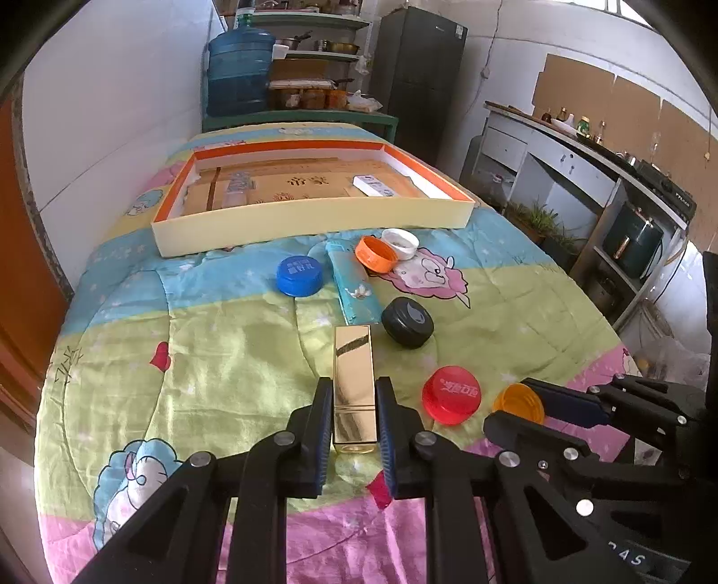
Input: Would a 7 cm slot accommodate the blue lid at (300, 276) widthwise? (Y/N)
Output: Y
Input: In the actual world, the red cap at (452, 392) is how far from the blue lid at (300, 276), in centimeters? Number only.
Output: 10.9
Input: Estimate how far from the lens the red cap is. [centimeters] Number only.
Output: 12.3
